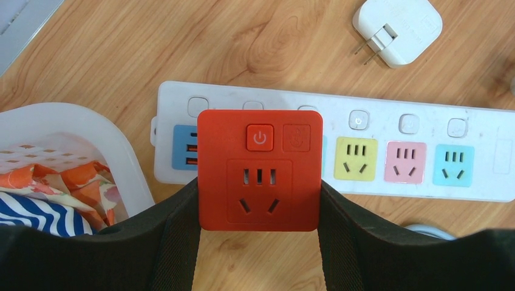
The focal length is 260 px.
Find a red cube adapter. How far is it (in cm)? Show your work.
Location: (260, 148)
Endpoints: (198, 170), (321, 171)
Size in pixels = √((321 − 198)² + (171 − 170)²) = 123 px
Actual size ≈ 5.7 cm
Depth = focal length × actual size / size in pixels = 260 × 5.7 / 123 = 12.0 cm
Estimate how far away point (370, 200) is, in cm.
24.2
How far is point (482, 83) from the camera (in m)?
0.244
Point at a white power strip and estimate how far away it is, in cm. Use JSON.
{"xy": [449, 162], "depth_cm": 21.4}
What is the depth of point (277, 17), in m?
0.227
